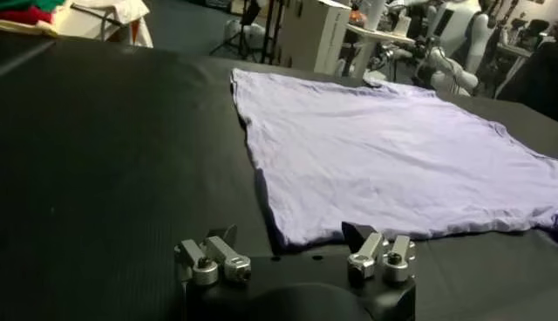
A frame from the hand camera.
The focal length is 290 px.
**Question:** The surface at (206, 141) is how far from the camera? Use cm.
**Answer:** Estimated at 34.9 cm.

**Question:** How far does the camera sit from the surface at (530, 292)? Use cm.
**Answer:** Roughly 25.7 cm from the viewpoint.

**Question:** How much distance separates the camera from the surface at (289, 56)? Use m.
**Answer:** Approximately 1.752 m.

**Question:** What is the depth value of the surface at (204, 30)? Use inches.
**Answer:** I'd estimate 159.1 in.

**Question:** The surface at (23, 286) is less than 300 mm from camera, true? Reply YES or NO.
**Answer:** YES

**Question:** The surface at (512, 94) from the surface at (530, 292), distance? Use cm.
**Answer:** Roughly 334.9 cm in a straight line.

